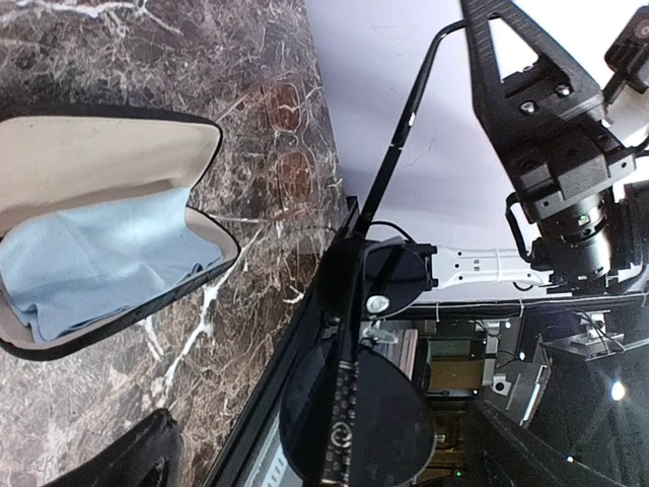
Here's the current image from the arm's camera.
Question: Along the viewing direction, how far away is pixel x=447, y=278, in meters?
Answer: 0.46 meters

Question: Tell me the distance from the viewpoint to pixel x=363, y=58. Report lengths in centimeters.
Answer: 56 centimeters

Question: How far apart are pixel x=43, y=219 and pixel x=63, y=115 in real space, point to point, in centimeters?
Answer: 5 centimeters

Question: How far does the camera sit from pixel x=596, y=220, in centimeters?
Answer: 16 centimeters

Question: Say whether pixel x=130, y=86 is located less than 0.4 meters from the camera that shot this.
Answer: yes

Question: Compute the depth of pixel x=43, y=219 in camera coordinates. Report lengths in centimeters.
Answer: 12 centimeters

